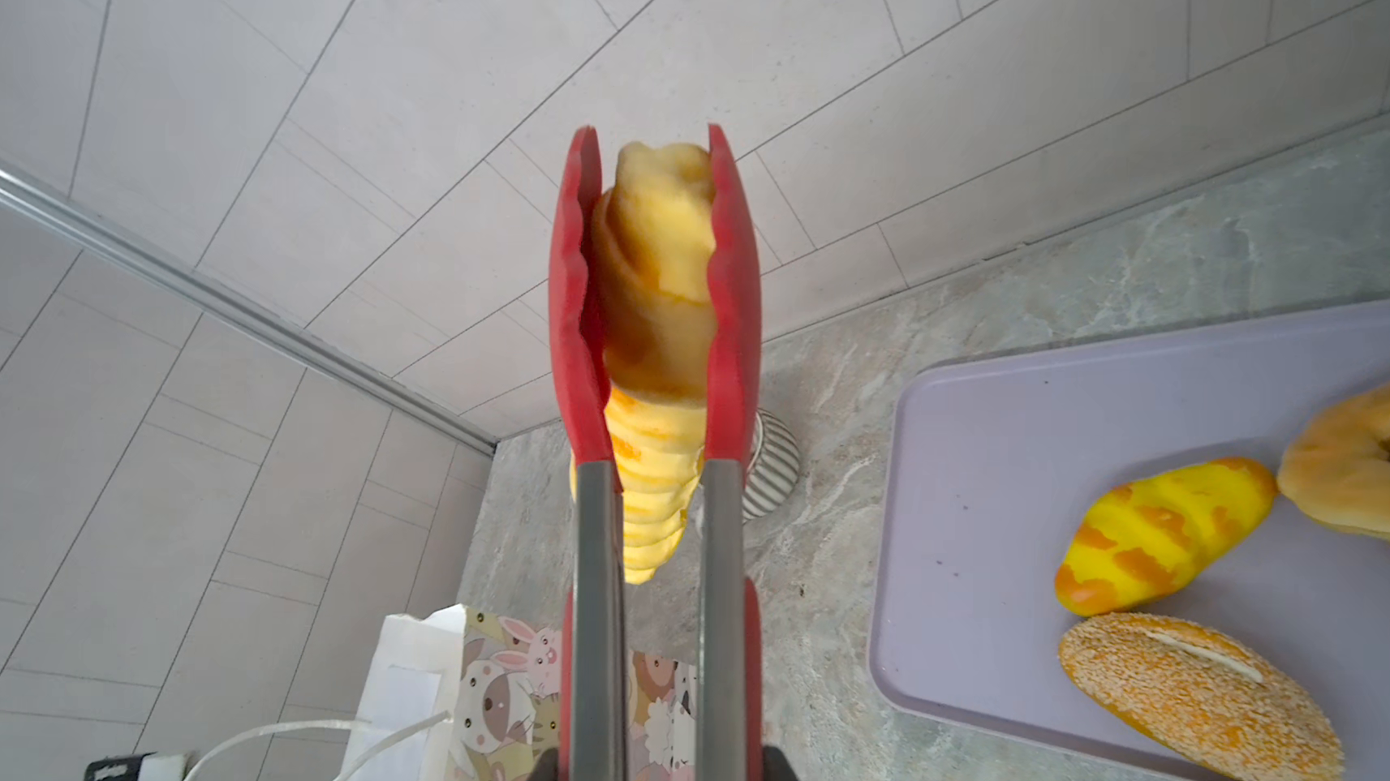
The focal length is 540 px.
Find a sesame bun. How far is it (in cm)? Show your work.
Pixel: (1161, 667)
Edge pixels: (1177, 752), (1239, 643)
Size in the image = √((1239 − 1177)² + (752 − 643)²) = 125 px
Actual size ≈ 6.1 cm
Depth = focal length × actual size ÷ size in the image = 540 × 6.1 ÷ 125 = 26.4 cm
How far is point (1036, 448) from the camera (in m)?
0.412
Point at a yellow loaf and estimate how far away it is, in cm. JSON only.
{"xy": [1167, 522], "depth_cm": 32.0}
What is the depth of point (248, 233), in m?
0.637
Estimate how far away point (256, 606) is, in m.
0.725
